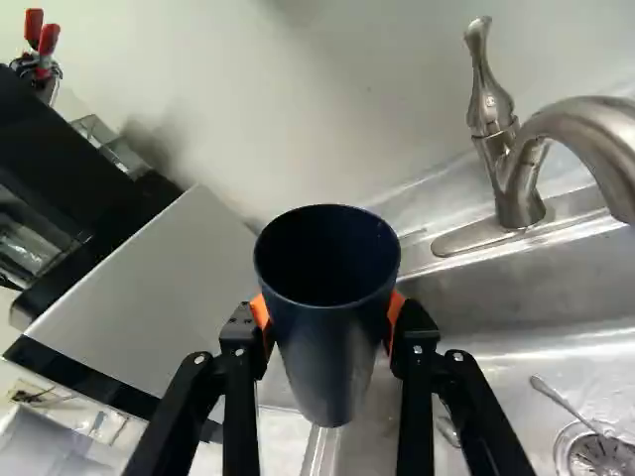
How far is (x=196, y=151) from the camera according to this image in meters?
0.522

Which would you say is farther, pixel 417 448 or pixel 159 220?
pixel 159 220

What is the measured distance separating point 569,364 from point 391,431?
0.970 feet

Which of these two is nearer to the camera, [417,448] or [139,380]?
[417,448]

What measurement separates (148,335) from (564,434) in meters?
0.612

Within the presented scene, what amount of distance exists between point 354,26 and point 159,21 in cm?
32.2

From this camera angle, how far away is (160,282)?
14.83 inches

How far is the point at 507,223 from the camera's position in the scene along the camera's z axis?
33.6 centimetres

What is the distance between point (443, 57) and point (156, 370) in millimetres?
603

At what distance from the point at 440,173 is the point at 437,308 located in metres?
0.244

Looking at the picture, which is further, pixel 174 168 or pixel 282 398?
pixel 174 168

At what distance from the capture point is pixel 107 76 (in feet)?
1.490

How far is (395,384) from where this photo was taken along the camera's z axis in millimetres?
396

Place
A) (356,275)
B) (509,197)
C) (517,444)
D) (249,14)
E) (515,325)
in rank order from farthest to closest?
(515,325) > (249,14) > (509,197) > (356,275) > (517,444)

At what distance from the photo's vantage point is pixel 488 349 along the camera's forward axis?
0.429 meters

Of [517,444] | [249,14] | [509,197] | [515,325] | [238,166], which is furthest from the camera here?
[238,166]

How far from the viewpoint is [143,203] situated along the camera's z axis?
41.8 centimetres

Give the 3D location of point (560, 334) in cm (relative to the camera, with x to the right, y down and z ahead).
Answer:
(38.2, 14.3, 37.9)

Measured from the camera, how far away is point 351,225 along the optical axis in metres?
0.164

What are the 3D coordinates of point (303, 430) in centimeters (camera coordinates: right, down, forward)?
(-3.3, 26.0, 33.3)

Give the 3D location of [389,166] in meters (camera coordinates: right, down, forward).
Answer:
(0.118, -0.153, 0.447)

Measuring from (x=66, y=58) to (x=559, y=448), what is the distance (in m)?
1.076

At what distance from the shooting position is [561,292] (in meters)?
0.342
